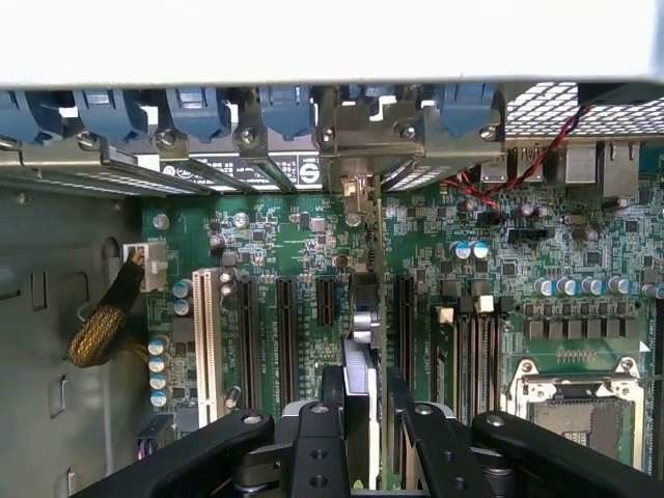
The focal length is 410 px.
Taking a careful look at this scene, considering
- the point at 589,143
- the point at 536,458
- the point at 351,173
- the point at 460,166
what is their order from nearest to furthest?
the point at 536,458 → the point at 460,166 → the point at 351,173 → the point at 589,143

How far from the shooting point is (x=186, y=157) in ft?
0.34

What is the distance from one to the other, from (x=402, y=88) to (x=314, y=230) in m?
0.12

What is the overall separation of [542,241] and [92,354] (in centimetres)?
21.5

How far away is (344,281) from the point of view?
0.22 m

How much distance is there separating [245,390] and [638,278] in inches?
8.65

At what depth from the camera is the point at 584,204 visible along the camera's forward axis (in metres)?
0.21

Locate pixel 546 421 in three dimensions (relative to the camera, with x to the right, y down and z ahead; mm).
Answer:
(117, 91, 220)

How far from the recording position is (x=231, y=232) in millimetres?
214

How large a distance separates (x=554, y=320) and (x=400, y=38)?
0.20 meters

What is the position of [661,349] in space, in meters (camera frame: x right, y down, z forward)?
(0.179, 0.052, 0.219)

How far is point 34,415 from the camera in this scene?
145 mm

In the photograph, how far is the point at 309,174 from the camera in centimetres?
21.3

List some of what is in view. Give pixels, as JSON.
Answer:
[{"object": "gpu", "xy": [360, 342]}]

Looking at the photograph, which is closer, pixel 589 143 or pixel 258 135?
pixel 258 135

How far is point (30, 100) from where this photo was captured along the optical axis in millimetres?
88

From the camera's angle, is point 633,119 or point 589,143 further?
point 589,143

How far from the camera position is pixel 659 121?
15.2 centimetres
